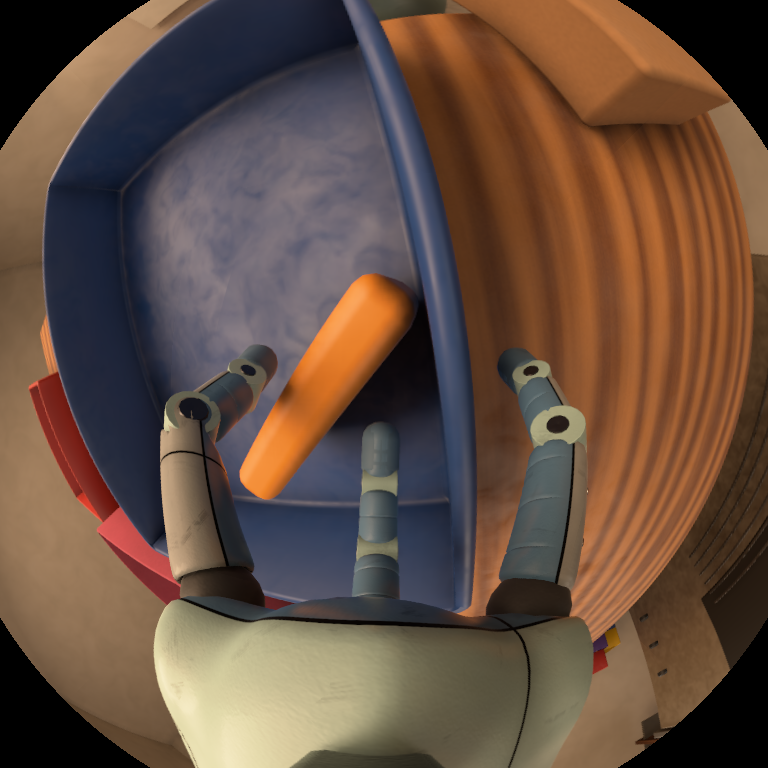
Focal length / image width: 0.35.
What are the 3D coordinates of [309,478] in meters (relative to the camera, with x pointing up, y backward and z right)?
(-0.090, -0.241, -0.071)

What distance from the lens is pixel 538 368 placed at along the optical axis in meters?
0.094

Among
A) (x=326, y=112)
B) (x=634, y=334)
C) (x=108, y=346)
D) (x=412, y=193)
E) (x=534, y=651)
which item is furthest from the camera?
(x=108, y=346)

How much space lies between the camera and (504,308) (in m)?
0.175

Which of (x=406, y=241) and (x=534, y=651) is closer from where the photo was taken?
(x=534, y=651)

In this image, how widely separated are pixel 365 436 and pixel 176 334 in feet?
0.741

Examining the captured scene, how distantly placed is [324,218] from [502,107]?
17.1cm

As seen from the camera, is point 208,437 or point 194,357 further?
point 194,357

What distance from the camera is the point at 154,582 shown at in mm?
362

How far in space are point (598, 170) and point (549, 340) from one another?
0.157 metres

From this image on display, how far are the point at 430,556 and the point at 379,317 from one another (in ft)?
0.576

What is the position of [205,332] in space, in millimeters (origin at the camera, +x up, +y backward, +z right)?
(46, -204, -160)

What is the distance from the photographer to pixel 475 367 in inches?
7.59

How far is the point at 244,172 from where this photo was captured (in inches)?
5.93

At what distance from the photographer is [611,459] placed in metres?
0.201

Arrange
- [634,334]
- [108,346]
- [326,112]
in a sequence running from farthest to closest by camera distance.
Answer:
[108,346] → [634,334] → [326,112]

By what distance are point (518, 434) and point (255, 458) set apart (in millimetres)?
197

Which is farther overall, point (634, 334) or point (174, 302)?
point (174, 302)

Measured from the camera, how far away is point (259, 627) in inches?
0.82

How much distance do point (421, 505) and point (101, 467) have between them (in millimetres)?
328

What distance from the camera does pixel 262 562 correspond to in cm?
18.2

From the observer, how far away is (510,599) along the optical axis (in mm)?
37

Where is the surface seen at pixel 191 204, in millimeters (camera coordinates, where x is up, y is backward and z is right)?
(162, -163, -174)
